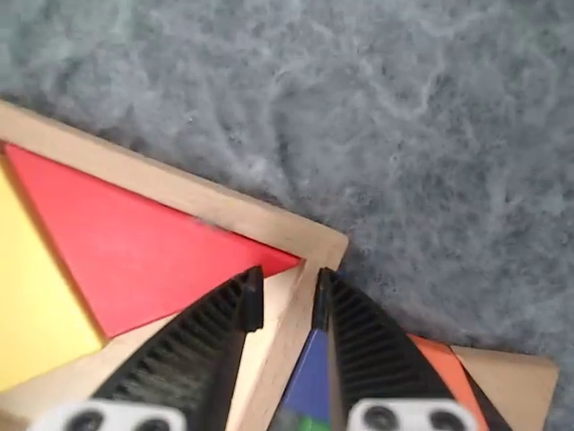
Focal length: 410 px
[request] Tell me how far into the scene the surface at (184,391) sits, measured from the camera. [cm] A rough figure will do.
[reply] 8 cm
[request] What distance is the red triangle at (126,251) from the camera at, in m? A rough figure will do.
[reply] 0.13 m
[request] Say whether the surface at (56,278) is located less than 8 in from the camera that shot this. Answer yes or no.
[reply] yes
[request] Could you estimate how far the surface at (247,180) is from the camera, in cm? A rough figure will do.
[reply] 13 cm
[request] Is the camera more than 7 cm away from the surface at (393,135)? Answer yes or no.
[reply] yes
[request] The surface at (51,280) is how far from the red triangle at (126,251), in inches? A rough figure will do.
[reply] 1 in
